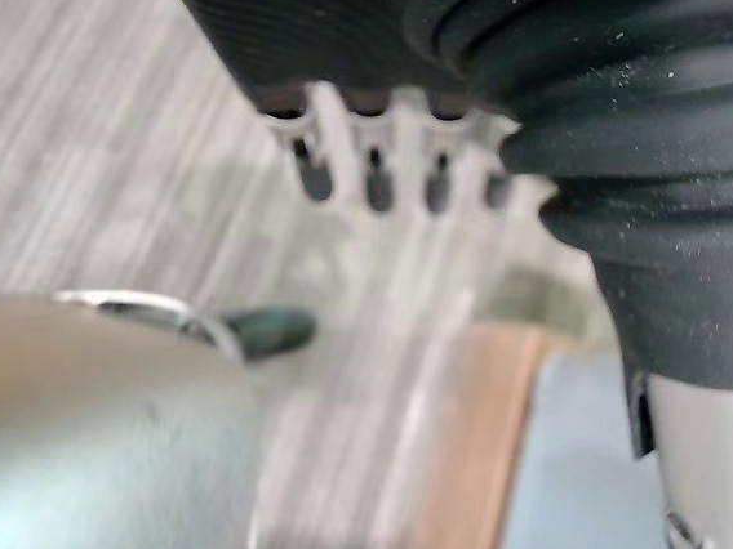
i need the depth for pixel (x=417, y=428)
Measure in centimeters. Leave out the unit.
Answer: 61.1
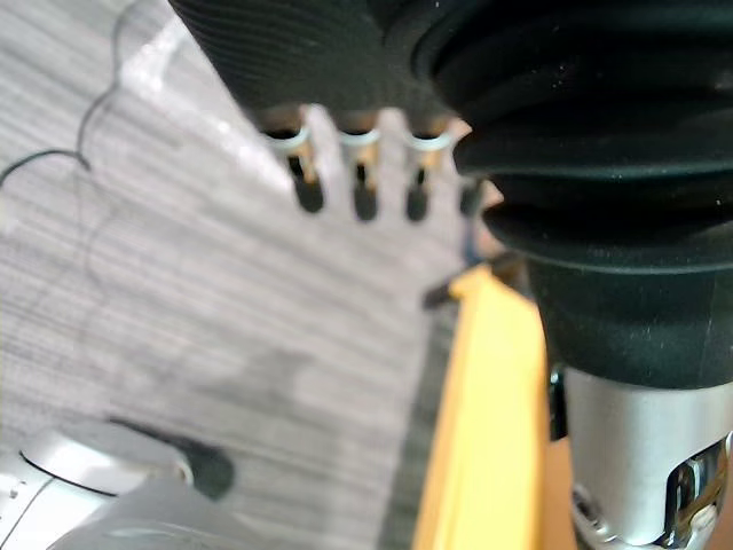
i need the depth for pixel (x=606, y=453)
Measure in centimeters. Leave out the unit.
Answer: 6.6
